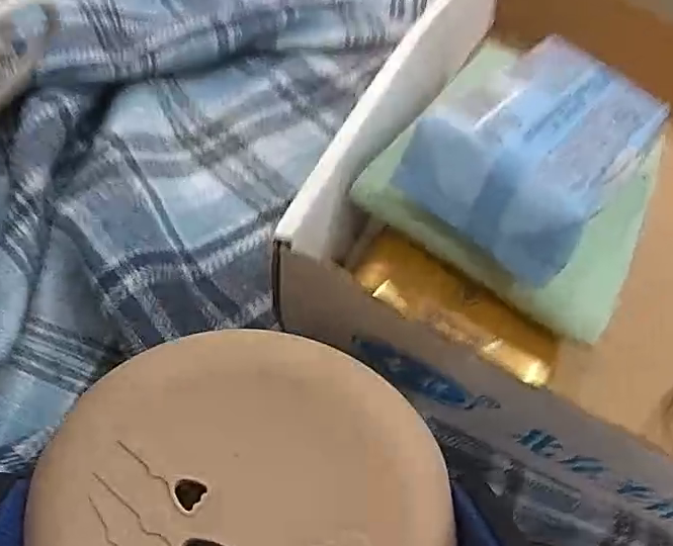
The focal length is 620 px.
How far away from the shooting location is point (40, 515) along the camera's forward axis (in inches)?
3.54

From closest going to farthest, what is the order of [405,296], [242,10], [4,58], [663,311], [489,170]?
[4,58] → [489,170] → [405,296] → [663,311] → [242,10]

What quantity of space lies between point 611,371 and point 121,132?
16.3cm

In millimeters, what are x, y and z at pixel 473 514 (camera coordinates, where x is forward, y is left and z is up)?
(97, -24, -40)

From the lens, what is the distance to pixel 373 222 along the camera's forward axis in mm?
163

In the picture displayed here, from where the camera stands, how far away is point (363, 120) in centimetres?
15.1

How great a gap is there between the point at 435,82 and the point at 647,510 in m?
0.146

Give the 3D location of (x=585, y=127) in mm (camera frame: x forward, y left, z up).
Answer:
(135, -59, 34)

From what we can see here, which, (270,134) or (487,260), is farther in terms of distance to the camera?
(270,134)

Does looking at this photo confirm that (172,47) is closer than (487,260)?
No

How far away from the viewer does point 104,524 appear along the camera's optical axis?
9.0 cm

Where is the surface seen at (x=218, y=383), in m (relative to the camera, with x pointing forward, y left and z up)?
(0.107, 0.021, -0.020)

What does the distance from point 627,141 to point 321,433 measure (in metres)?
0.102

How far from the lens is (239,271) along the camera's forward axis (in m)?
0.175

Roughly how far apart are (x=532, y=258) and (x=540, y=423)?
0.114ft

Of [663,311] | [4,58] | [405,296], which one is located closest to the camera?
[4,58]

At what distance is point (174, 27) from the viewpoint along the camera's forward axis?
217mm

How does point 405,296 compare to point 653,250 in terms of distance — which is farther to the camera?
point 653,250

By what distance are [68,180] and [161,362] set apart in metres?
0.083

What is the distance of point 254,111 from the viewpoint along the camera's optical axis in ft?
0.705

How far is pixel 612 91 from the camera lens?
148 millimetres

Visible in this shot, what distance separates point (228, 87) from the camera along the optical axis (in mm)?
220

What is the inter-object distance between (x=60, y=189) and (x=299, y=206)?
7.6 centimetres
